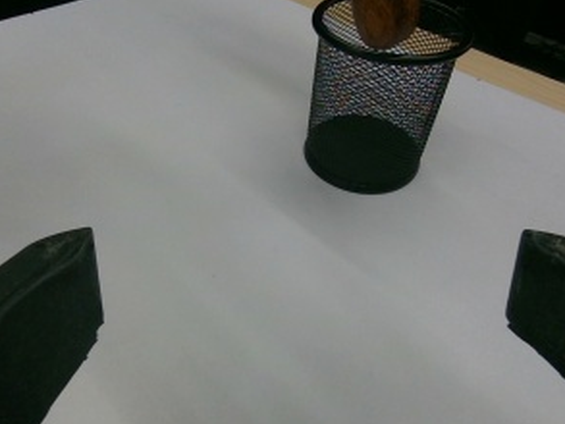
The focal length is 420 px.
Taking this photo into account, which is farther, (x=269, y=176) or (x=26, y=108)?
(x=26, y=108)

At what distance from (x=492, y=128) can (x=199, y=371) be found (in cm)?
28.9

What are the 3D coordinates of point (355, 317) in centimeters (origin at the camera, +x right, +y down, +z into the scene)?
(3.8, 5.5, 21.9)

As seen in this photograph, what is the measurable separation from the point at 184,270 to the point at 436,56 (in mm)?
173

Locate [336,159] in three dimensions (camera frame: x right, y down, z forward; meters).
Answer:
(0.034, -0.034, 0.270)

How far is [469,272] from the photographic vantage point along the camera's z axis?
0.24 m

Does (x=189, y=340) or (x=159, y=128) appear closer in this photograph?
(x=189, y=340)

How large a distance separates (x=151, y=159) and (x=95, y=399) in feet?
0.55

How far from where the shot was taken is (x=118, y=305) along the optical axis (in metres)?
0.22

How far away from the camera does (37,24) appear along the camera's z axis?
429mm

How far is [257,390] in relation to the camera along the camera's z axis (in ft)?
0.63

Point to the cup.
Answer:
(380, 99)

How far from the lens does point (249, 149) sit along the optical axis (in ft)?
1.01

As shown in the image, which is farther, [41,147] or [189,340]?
[41,147]

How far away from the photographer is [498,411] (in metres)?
0.19

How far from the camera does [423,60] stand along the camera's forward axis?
0.21m

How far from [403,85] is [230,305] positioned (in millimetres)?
148

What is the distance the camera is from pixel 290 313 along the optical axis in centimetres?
21.9
